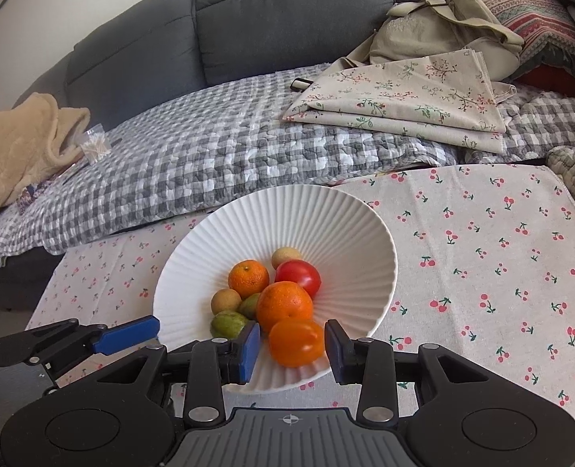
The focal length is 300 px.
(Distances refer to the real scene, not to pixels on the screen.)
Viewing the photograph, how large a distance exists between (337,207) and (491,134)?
0.780ft

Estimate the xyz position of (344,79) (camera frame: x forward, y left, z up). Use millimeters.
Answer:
(468, -98, 272)

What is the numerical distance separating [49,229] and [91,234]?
0.528ft

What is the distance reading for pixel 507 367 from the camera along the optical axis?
6.25 inches

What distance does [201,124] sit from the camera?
488mm

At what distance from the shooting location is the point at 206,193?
1.276 ft

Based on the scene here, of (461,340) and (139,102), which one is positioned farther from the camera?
(139,102)

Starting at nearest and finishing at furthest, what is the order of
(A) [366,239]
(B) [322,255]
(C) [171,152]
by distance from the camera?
(A) [366,239] → (B) [322,255] → (C) [171,152]

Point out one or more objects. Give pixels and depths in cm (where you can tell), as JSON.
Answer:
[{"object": "beige blanket", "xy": [12, 148]}, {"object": "oval orange fruit", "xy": [297, 343], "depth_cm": 17.3}, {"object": "beige bag", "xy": [443, 24], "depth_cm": 43.4}, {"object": "white ribbed bowl", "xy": [331, 219], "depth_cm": 27.8}, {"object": "cherry-print cloth", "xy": [491, 259], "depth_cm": 22.7}, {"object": "red tomato", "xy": [298, 275]}]

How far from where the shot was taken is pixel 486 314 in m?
0.20

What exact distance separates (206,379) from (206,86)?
92.2cm

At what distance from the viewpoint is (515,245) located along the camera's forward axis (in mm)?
226

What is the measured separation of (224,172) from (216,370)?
34.2 centimetres

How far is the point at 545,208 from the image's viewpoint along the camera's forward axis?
23.3 centimetres

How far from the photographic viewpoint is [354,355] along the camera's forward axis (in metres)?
0.09

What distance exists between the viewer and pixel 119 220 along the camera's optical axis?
1.387ft

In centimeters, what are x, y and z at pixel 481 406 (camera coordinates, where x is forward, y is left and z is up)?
(4.9, -4.4, -3.9)

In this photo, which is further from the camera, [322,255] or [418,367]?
[322,255]
